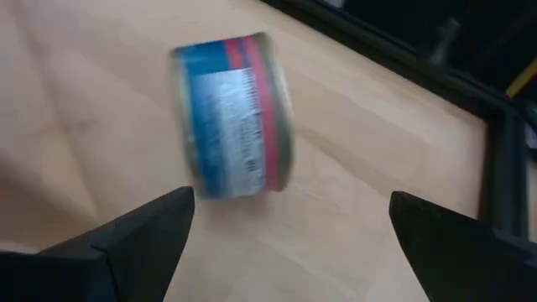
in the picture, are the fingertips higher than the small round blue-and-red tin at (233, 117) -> no
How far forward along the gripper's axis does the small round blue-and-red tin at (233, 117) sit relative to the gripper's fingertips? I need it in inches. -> ~0.4in
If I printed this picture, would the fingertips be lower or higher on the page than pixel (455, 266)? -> higher
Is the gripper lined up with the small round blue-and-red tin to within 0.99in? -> no
